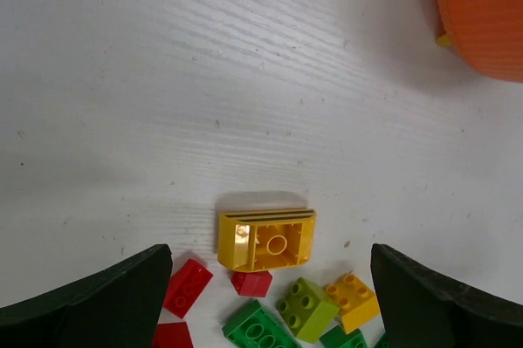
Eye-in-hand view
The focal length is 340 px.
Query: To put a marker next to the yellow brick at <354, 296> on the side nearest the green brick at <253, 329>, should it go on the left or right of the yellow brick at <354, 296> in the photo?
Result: Left
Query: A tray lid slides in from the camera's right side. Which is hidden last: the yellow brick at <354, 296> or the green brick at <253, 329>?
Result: The green brick
